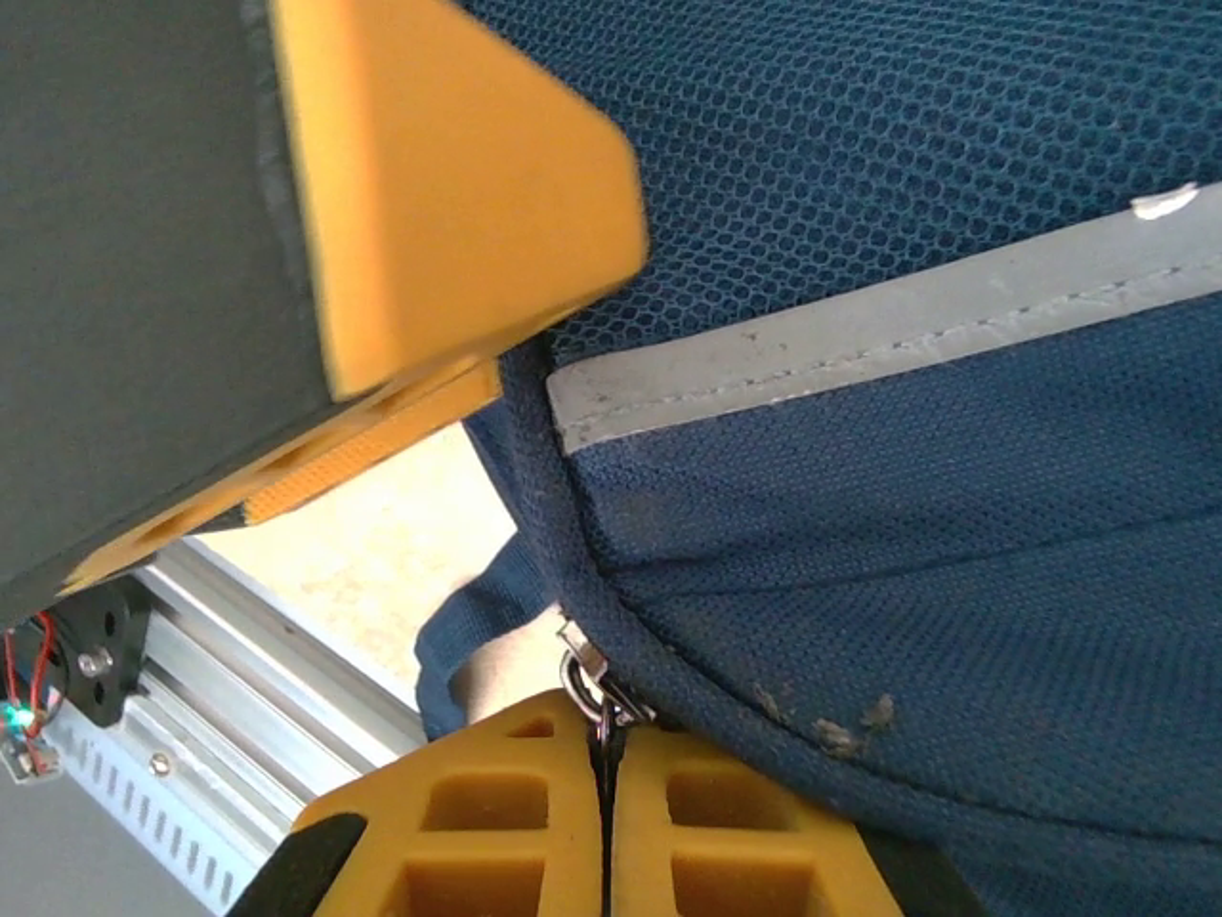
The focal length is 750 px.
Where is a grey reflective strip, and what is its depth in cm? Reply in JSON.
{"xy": [860, 325], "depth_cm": 8.8}
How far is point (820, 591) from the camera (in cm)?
8.9
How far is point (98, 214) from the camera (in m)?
0.043
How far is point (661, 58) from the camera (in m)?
0.098
